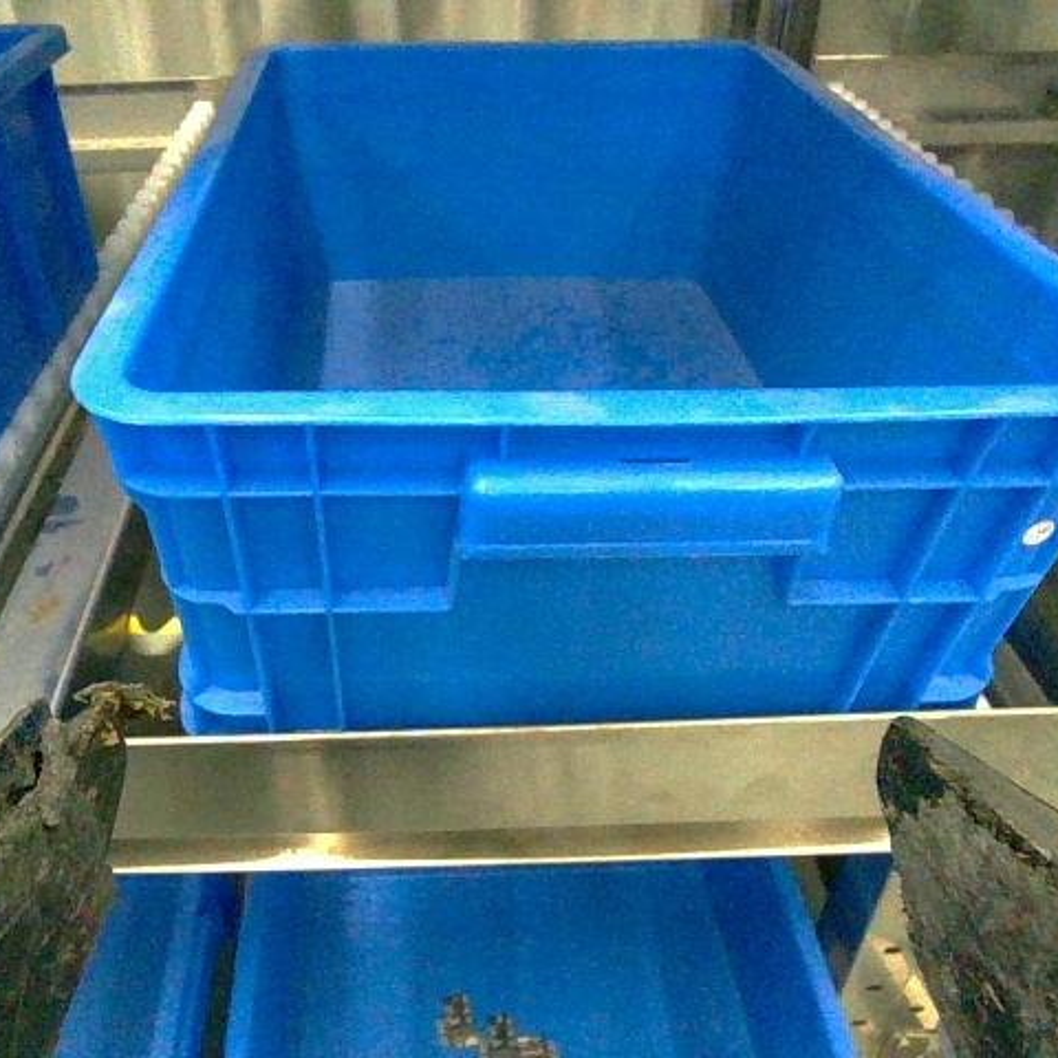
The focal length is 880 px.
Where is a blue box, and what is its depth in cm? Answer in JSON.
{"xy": [657, 957], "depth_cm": 74.8}
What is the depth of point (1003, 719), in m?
0.32
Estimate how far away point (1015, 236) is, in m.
0.33
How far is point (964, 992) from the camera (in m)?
0.09
